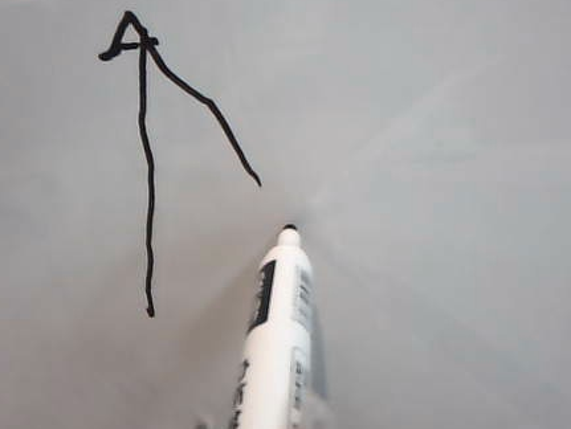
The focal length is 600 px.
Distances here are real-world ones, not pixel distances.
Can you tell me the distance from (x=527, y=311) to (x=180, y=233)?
11.5 centimetres

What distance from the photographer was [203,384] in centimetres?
24.5

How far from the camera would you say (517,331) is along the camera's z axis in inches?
7.02

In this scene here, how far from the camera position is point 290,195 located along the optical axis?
0.19 metres

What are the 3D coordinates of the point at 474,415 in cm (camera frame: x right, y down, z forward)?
(6.3, 6.6, 19.9)

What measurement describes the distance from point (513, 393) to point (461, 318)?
0.03 metres

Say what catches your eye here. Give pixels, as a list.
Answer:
- pen [272,367]

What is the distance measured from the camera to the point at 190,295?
8.79 inches

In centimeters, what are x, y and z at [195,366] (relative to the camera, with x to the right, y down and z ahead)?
(-3.5, 6.0, 24.1)

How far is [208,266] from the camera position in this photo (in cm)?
21.3

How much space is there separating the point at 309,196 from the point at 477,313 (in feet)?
0.20

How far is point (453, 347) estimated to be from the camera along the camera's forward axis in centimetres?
18.9

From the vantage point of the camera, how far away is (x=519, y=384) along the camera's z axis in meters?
0.19

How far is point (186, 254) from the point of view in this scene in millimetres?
214

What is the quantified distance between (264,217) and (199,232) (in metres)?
0.03
